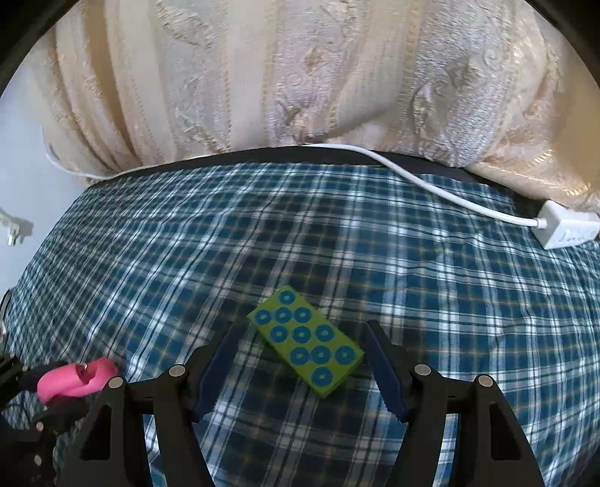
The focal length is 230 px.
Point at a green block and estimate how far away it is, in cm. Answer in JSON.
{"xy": [306, 339], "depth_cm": 11.0}
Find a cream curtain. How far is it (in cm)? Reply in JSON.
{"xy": [300, 75], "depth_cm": 19.0}
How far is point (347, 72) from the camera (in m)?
0.171
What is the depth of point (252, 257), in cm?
16.9
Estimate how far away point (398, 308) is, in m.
0.129
